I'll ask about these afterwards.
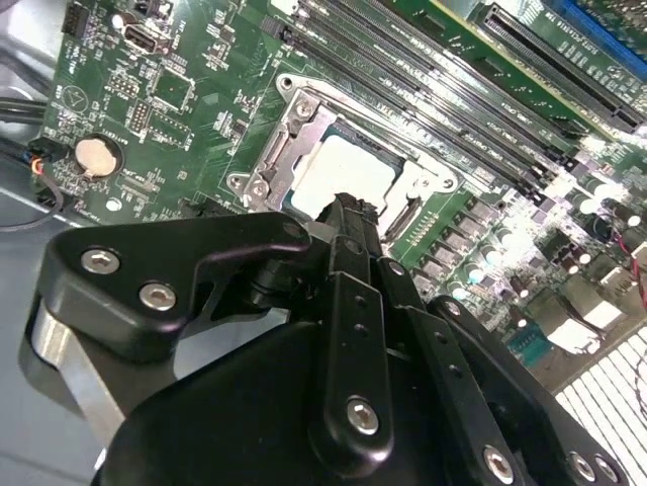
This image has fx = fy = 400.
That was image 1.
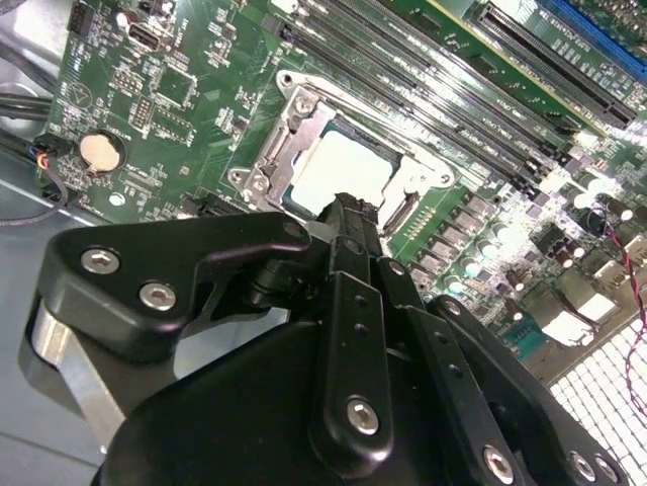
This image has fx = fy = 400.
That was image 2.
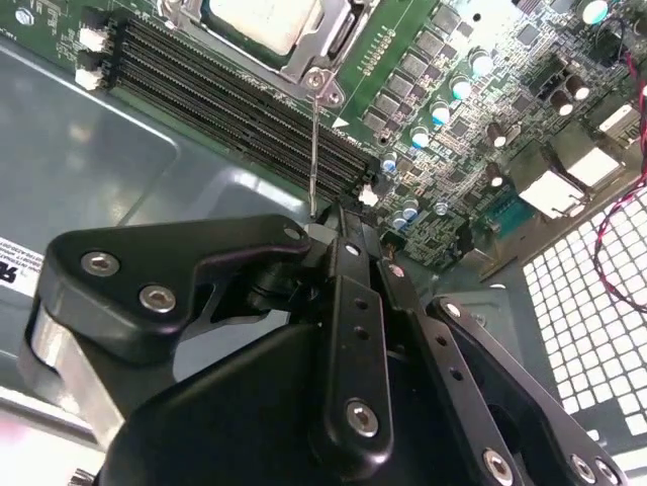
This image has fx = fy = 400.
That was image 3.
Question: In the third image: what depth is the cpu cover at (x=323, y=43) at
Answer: 172 mm

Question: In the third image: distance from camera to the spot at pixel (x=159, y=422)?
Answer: 55 mm

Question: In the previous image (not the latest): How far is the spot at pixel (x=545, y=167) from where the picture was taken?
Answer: 192 mm

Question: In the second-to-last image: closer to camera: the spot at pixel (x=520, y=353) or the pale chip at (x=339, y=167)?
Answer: the pale chip at (x=339, y=167)

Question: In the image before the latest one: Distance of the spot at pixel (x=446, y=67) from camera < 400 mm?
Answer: yep

